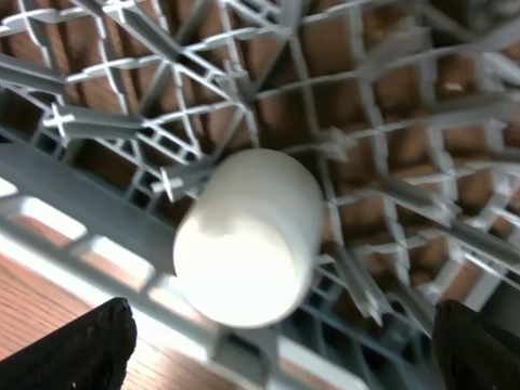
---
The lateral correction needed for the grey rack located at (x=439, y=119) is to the right.
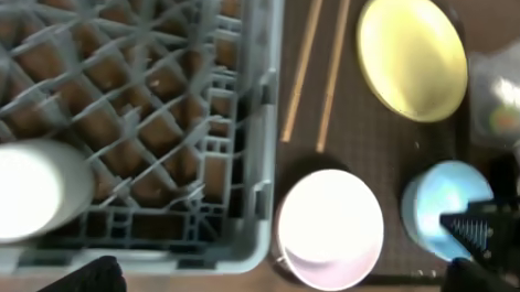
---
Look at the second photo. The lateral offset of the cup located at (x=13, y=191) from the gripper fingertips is 16.0cm to the left.
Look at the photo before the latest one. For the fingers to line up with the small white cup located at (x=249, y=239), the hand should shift 1.1cm to the left.
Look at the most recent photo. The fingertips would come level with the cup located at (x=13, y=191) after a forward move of 11.1cm.
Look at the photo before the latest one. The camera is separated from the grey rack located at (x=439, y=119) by 22.2cm.
